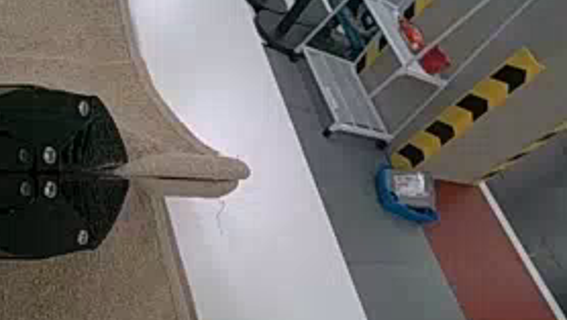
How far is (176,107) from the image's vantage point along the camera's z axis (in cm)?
41.2

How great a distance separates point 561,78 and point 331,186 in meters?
1.13

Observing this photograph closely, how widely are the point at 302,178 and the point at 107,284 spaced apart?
0.23 meters

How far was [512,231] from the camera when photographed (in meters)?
2.69

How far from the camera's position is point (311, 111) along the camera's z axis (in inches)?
85.14

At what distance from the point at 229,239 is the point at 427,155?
201.4 centimetres

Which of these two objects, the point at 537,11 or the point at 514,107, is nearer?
the point at 537,11

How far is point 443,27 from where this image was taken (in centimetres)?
217.2

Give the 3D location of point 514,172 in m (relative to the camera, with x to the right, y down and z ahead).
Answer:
(1.752, 0.093, 3.370)

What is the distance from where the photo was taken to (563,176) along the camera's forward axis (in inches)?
159.71

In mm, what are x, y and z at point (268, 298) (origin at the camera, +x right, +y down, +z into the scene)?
(-12, 108, 342)

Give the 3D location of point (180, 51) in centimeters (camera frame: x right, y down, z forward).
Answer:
(-10.9, -11.4, 46.7)

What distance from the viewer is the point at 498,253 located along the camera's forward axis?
2.40 metres

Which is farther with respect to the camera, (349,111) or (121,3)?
(349,111)

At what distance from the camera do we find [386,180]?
2034 millimetres

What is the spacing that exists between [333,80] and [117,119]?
2.03m

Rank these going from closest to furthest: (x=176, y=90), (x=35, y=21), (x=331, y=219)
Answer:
(x=35, y=21) < (x=176, y=90) < (x=331, y=219)

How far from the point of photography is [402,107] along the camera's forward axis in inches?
90.09

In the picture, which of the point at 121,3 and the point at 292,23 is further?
the point at 292,23

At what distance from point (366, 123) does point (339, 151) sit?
0.25 m

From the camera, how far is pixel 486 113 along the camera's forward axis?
203.7 centimetres

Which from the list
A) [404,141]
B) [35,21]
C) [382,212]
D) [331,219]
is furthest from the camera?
[404,141]

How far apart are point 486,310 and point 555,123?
3.524ft
